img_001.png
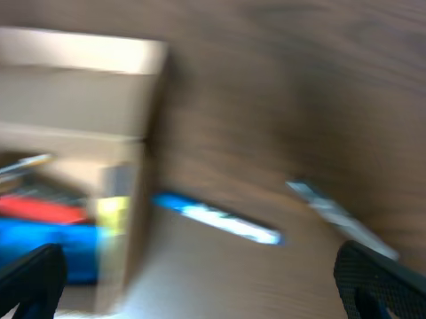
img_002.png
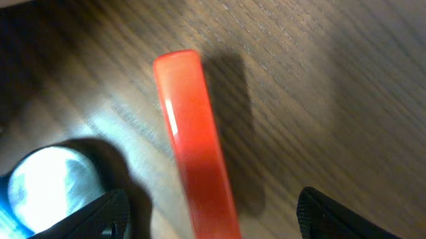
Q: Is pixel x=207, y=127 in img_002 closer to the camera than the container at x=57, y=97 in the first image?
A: yes
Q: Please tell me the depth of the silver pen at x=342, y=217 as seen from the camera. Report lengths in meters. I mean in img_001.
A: 0.327 meters
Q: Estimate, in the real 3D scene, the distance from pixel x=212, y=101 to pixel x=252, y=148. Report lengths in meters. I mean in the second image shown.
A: 0.036 meters
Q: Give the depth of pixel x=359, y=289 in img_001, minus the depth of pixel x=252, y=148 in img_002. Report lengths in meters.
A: -0.053 meters
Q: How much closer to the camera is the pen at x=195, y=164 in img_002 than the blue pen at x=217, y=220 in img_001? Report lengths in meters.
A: 0.213 meters
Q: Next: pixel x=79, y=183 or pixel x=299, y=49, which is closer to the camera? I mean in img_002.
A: pixel x=79, y=183
